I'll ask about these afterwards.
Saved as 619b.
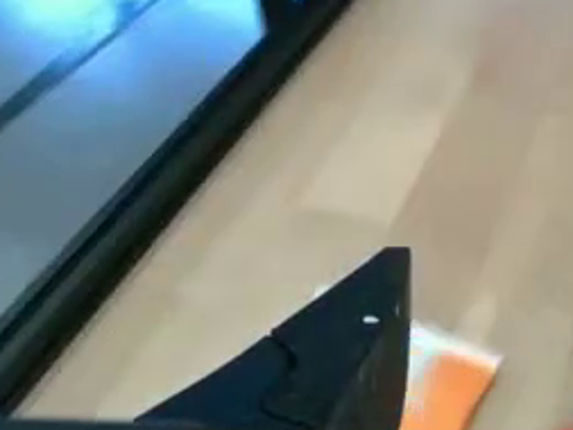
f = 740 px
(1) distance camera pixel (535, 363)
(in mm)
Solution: Measured from the camera, pixel (535, 363) is 279 millimetres away.
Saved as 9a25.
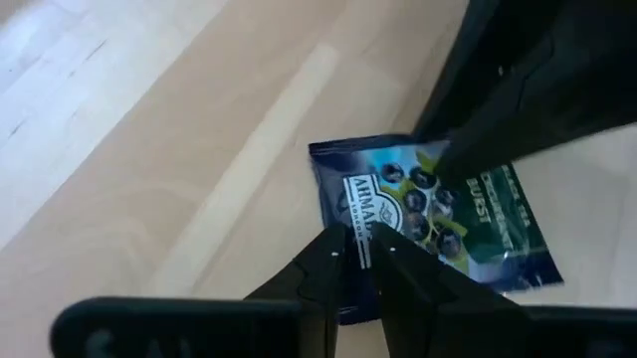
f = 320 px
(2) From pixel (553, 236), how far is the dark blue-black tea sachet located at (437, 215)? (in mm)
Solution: distance from pixel (553, 236) to the dark blue-black tea sachet located at (437, 215) is roughly 42 millimetres
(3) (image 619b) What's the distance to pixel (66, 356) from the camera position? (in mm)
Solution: By my estimate, pixel (66, 356) is 323 millimetres from the camera.
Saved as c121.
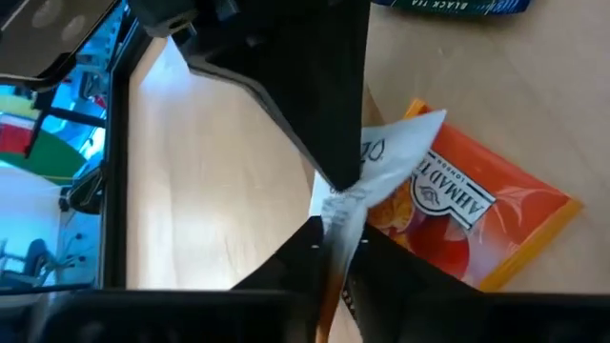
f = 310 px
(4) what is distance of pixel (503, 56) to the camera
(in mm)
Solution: The z-distance from the camera to pixel (503, 56) is 96 millimetres.
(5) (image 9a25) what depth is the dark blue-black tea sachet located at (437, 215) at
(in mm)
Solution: By my estimate, the dark blue-black tea sachet located at (437, 215) is 110 millimetres from the camera.
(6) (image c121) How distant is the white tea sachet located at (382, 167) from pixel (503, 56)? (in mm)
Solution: Pixel (503, 56) and the white tea sachet located at (382, 167) are 51 millimetres apart.
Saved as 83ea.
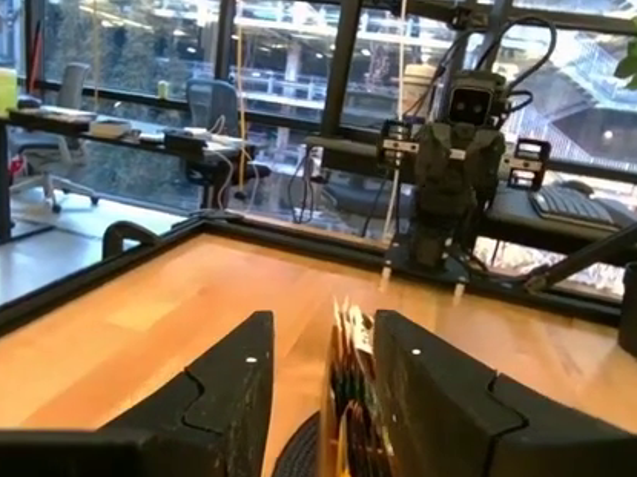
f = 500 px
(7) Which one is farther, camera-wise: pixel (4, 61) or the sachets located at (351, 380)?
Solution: Ranking pixel (4, 61) and the sachets located at (351, 380) by depth, the farther comes out as pixel (4, 61).
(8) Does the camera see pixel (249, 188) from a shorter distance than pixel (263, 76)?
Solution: Yes.
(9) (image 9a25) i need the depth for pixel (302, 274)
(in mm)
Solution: Relative to the camera, pixel (302, 274) sits at a depth of 68 millimetres.
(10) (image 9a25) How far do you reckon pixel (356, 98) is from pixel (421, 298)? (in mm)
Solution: A string stretched from pixel (356, 98) to pixel (421, 298) would measure 84 millimetres.
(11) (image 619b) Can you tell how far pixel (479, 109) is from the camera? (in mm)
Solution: The range from the camera to pixel (479, 109) is 390 millimetres.
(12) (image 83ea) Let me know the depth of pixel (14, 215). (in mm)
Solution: From where the picture was taken, pixel (14, 215) is about 3221 millimetres away.
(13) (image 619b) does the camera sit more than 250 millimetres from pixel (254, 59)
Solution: Yes.
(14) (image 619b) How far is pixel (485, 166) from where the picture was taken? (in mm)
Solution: The scene depth at pixel (485, 166) is 358 millimetres.
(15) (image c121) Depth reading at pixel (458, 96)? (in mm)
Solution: The depth of pixel (458, 96) is 104 millimetres.
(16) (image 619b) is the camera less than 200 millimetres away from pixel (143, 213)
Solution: No.
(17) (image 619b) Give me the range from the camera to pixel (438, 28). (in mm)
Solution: From where the picture was taken, pixel (438, 28) is about 452 millimetres away.
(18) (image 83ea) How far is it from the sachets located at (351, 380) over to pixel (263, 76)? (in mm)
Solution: Taking depth into account, the sachets located at (351, 380) and pixel (263, 76) are 3374 millimetres apart.
